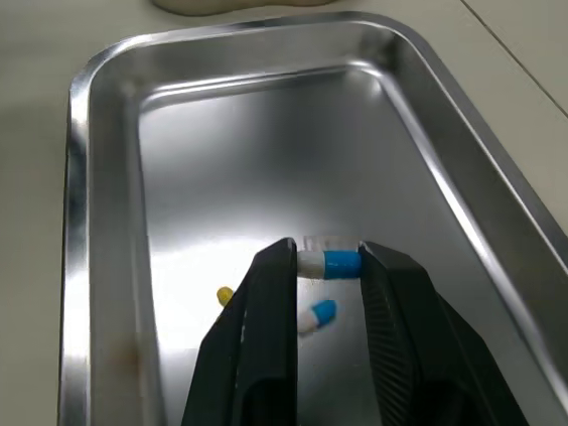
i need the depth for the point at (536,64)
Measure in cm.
27.6 cm
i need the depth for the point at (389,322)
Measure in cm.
6.9 cm
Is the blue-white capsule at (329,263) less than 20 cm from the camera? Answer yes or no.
Yes
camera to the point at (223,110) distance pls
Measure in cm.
24.0 cm
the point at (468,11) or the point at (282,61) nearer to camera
The point at (282,61)
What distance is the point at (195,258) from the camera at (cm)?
18.6 cm
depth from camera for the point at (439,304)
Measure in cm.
6.8 cm
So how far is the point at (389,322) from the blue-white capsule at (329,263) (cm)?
2.9 cm
